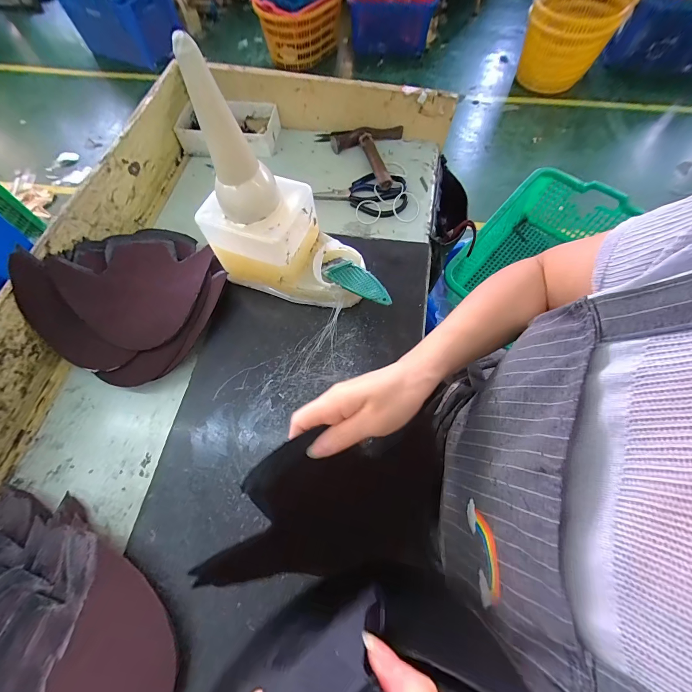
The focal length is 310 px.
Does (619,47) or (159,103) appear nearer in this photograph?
(159,103)

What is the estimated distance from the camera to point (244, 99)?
633 mm

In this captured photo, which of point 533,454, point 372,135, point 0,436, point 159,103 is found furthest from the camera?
point 372,135

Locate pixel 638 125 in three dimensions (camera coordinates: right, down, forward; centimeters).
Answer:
(149.9, -113.2, 159.4)

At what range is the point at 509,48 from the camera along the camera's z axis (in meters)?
1.995

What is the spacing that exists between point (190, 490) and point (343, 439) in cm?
23.7

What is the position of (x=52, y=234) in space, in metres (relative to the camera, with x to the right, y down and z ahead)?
(-0.394, -0.149, 0.417)

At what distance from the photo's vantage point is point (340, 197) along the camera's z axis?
22.51 inches

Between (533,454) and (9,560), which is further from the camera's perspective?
(9,560)

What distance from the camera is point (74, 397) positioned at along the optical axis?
436 millimetres

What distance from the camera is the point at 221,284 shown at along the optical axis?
45.1 centimetres

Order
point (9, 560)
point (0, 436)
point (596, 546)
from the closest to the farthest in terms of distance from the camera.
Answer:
1. point (596, 546)
2. point (9, 560)
3. point (0, 436)

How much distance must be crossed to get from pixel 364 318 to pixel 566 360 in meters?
0.269

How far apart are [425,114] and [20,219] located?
1.677m

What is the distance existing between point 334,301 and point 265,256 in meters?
0.109

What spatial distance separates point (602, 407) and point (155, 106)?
724 millimetres

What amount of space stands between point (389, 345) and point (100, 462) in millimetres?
408

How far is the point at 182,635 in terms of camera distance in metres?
0.304

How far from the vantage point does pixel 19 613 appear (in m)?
0.318

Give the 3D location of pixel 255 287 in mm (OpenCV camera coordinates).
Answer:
(-133, -86, 456)

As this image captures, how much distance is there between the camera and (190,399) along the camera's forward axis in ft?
1.303

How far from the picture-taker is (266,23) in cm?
183.2
